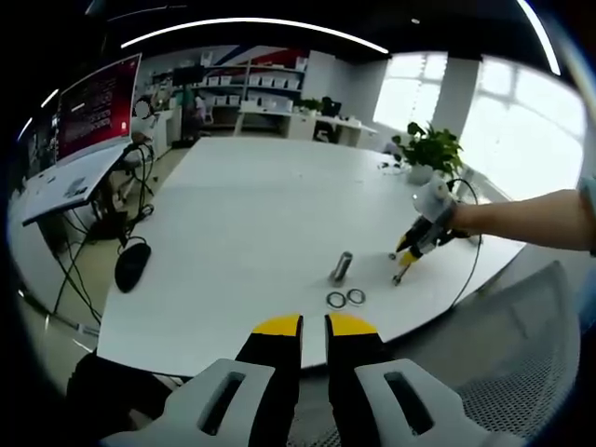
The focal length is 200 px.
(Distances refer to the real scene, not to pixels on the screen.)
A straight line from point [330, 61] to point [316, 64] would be 0.43 metres long.
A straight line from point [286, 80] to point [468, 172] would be 5.27 metres long.
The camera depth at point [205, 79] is 3.67 metres.
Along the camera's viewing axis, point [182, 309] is 0.24 metres out.
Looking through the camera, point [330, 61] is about 4.14 metres away.
